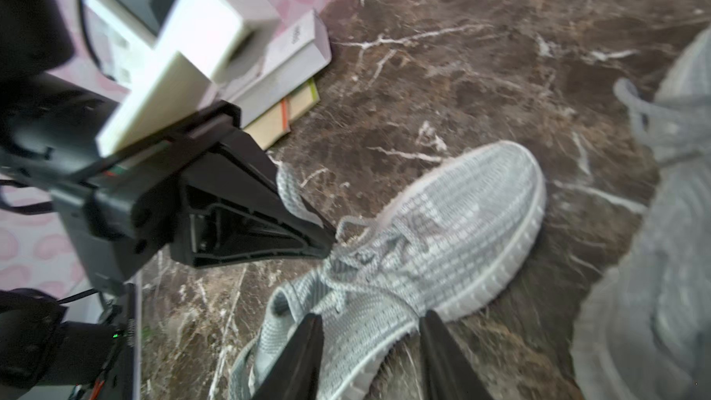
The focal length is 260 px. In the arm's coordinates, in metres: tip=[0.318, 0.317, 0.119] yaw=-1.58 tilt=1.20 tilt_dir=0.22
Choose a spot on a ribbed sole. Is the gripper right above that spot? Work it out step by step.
Ribbed sole: at (494, 278)
Going straight down, the gripper lands at: (448, 361)
Error right in the image ≈ 0.041 m
Error up in the image ≈ 0.036 m
Image right, in the arm's axes = (cos(yaw), sin(yaw)) = (cos(-1.58), sin(-1.58)) = (-0.009, -1.000)
Image up, in the arm's axes = (-sin(yaw), cos(yaw)) = (1.000, -0.009)
Move = error right · image right + error up · image up = 0.041 · (-0.009, -1.000) + 0.036 · (1.000, -0.009) = (0.036, -0.041) m
Goal = tip + move = (0.318, 0.317) + (0.036, -0.041) = (0.354, 0.276) m
Distance to move = √(0.036² + (-0.041)²) = 0.055 m
Lined up (within 0.02 m)? 0.055 ≥ 0.02, so no
